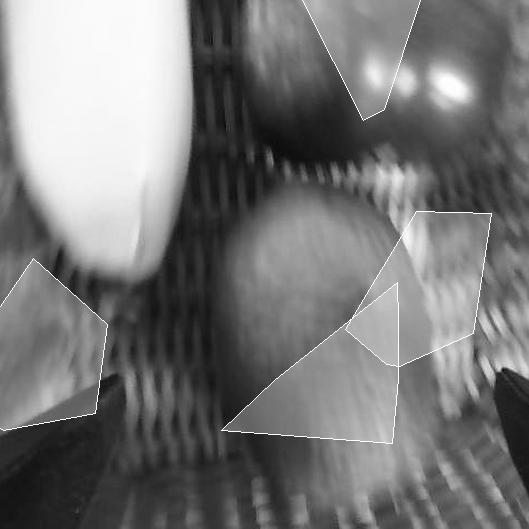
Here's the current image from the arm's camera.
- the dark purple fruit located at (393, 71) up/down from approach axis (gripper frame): 7 cm up
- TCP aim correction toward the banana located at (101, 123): 4 cm left, 6 cm up
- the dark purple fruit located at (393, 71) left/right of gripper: right
